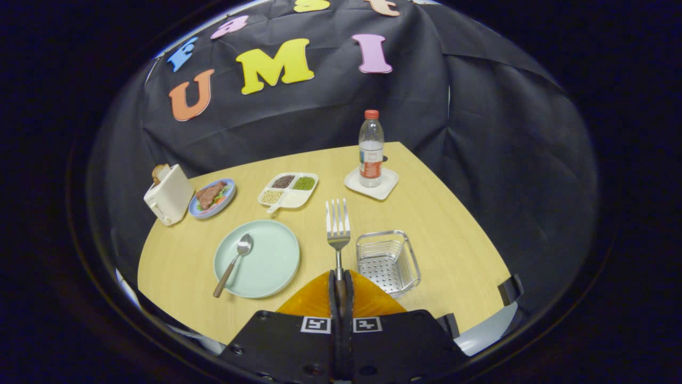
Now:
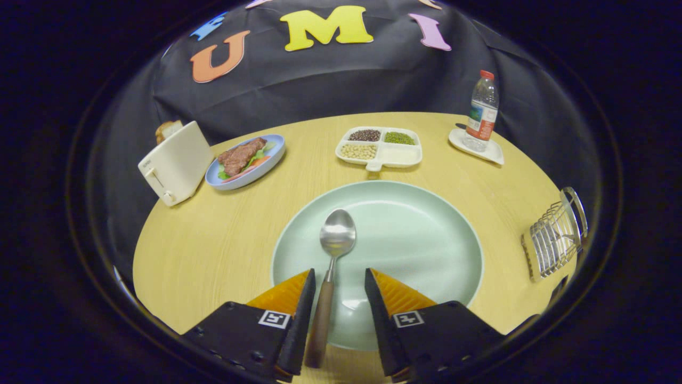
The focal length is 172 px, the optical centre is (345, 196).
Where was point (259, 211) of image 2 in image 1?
[216, 233]
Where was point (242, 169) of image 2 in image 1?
[210, 205]
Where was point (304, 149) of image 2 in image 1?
[248, 189]
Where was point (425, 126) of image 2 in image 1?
[338, 165]
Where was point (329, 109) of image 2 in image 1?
[279, 147]
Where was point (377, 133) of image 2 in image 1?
[291, 179]
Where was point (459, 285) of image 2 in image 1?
[285, 281]
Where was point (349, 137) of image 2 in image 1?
[273, 183]
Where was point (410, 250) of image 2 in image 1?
[270, 258]
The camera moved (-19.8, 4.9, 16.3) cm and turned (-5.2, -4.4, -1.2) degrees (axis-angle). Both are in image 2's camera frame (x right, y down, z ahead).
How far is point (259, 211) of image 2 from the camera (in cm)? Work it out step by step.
In image 1: (216, 233)
Lens distortion: too large to triangulate
Depth ~ 23.2 cm
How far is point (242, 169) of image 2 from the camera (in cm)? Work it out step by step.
In image 1: (210, 205)
Lens distortion: too large to triangulate
Depth ~ 30.4 cm
